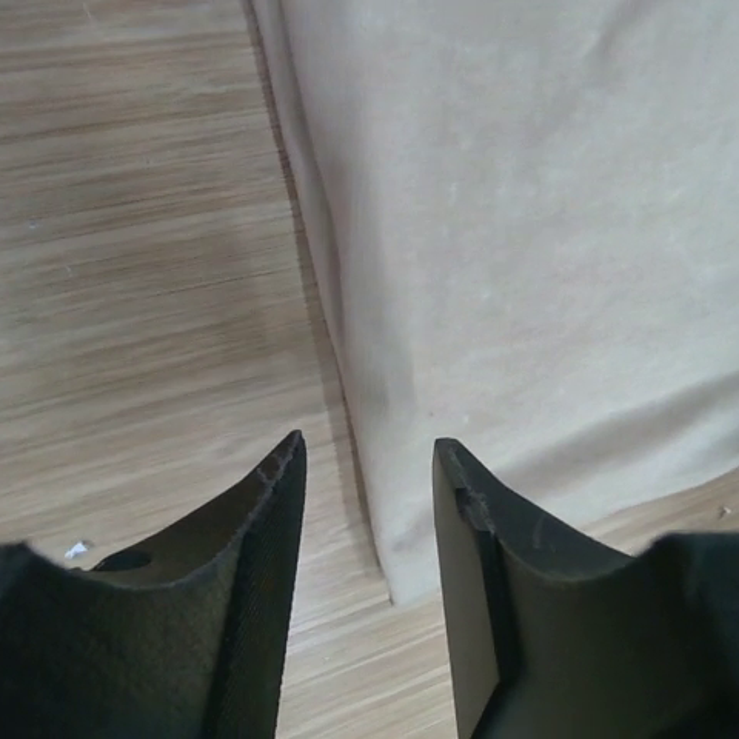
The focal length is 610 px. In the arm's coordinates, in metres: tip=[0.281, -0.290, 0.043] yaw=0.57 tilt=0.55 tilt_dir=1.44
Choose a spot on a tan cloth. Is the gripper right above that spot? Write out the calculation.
Tan cloth: pixel (591, 214)
Spot straight below the gripper: (334, 390)
Error right in the image ≈ 0.080 m
Error up in the image ≈ 0.046 m
Image right, in the arm's axes = (cos(yaw), sin(yaw)) = (cos(0.57), sin(0.57)) = (0.842, 0.540)
Image up, in the arm's axes = (-sin(yaw), cos(yaw)) = (-0.540, 0.842)
Move = error right · image right + error up · image up = 0.080 · (0.842, 0.540) + 0.046 · (-0.540, 0.842) = (0.043, 0.082) m
New position = tip + move = (0.281, -0.290) + (0.043, 0.082) = (0.324, -0.208) m
Length of the move = √(0.043² + 0.082²) = 0.093 m
Lined up (within 0.02 m)? 0.093 ≥ 0.02, so no
